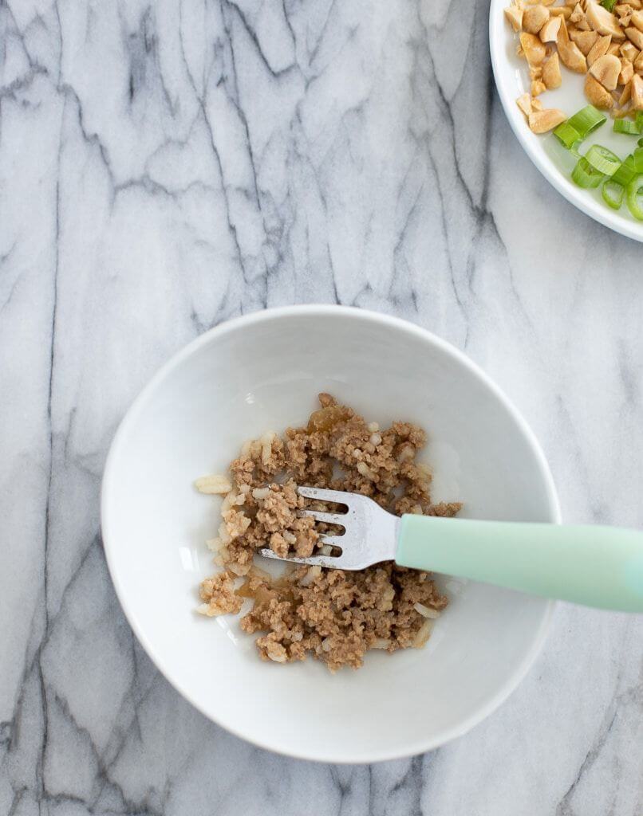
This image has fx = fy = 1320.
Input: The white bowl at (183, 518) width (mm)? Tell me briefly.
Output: Best guess: 153 millimetres.
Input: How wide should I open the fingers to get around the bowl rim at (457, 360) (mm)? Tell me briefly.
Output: 148 millimetres wide.
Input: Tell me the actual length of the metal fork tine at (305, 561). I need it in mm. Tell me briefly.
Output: It's about 27 millimetres long.
